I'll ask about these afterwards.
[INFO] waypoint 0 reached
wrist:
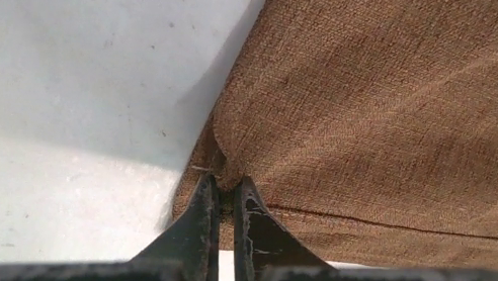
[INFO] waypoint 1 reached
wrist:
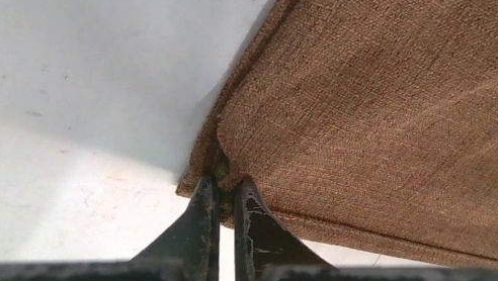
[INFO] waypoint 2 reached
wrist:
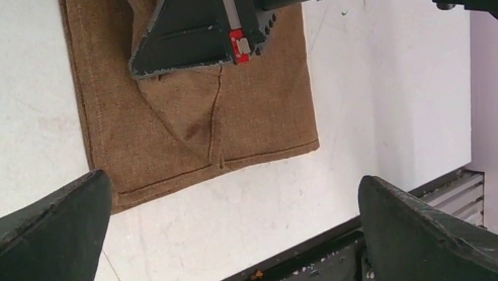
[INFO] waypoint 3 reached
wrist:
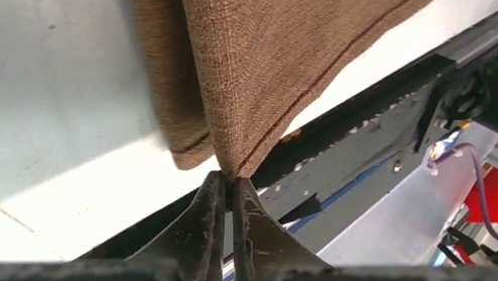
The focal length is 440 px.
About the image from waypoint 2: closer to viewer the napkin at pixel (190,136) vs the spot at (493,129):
The napkin at pixel (190,136)
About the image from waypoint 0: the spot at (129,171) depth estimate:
0.15 metres
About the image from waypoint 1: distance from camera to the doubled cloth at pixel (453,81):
0.15 metres
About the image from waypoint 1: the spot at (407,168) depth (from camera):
0.17 metres
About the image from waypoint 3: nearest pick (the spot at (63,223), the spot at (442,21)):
The spot at (63,223)
